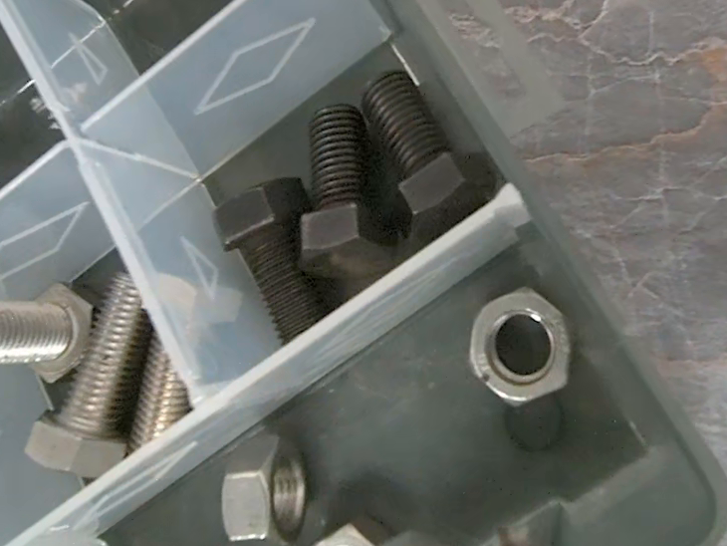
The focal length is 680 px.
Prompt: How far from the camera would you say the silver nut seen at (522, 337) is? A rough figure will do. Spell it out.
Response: seventeen centimetres

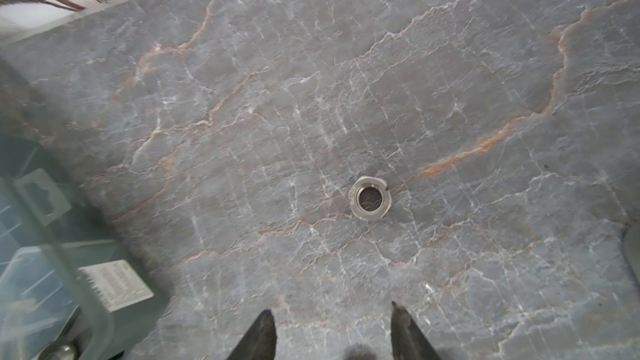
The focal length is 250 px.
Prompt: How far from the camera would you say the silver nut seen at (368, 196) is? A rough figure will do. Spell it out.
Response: sixteen centimetres

